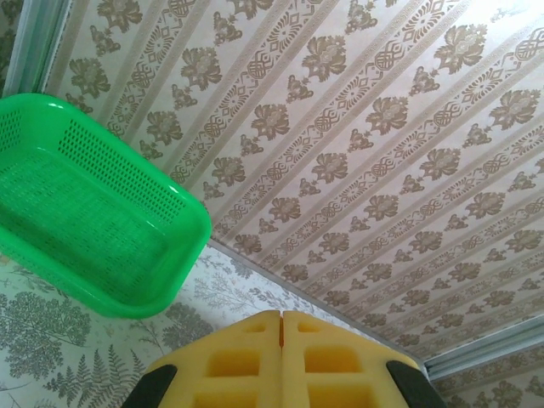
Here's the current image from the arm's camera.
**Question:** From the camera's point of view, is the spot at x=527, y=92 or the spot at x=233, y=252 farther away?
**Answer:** The more distant is the spot at x=233, y=252.

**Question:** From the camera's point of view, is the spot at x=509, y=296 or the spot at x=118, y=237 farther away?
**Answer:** The more distant is the spot at x=509, y=296.

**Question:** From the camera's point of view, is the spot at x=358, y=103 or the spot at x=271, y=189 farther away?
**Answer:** The more distant is the spot at x=271, y=189.

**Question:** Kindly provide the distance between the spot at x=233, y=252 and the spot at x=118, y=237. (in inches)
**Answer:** roughly 10.0 inches

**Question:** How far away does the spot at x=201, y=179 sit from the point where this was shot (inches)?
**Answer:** Somewhere near 26.1 inches.

